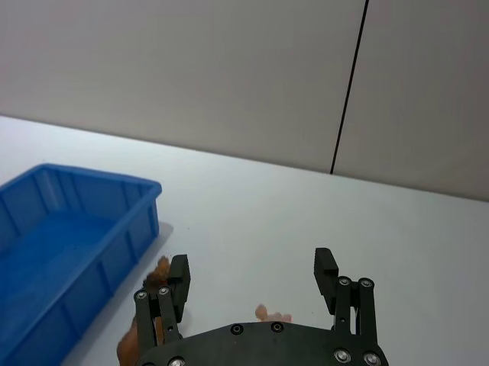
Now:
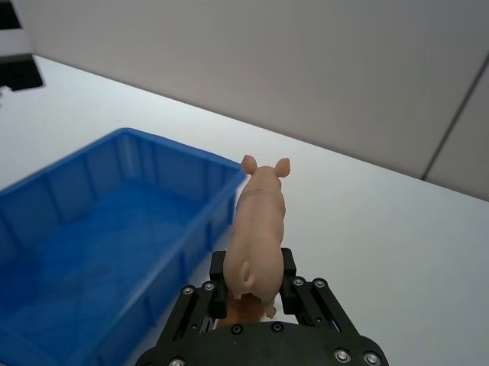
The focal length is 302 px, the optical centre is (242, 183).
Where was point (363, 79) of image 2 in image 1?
[262, 95]
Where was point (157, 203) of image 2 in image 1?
[83, 230]
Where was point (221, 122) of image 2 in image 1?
[147, 148]
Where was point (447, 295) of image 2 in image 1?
[346, 263]
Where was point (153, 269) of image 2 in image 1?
[68, 280]
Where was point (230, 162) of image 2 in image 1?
[145, 180]
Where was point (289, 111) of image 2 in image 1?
[207, 130]
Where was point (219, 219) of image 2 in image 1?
[141, 232]
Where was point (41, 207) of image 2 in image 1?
out of view
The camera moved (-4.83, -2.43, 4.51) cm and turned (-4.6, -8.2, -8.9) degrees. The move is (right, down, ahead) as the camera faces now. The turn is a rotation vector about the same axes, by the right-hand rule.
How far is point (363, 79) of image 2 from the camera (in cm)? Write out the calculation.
In image 1: (262, 95)
Lens distortion: small
Without the rotation = (262, 95) rotated by (4.6, 8.2, 8.9) degrees = (323, 73)
Disparity in x = 323 - 363 = -40 px
Pixels from centre = 323 - 242 = 81 px
Depth = (focal length * move right - pixels from centre * move ahead) / disparity = (302 * (-4.83) - 81 * 4.51) / (-40) = (-1458.66 - 365.31) / (-40) = -1823.97 / (-40) = 45.6 cm
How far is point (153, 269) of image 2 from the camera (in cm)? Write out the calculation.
In image 1: (68, 280)
Lens distortion: small
Without the rotation = (68, 280) rotated by (4.6, 8.2, 8.9) degrees = (114, 226)
Disparity in y = 226 - 269 = -43 px
Pixels from centre = 226 - 183 = 43 px
Depth = (focal length * move down - pixels from centre * move ahead) / disparity = (302 * (-2.43) - 43 * 4.51) / (-43) = (-733.86 - 193.93) / (-43) = -927.79 / (-43) = 21.6 cm
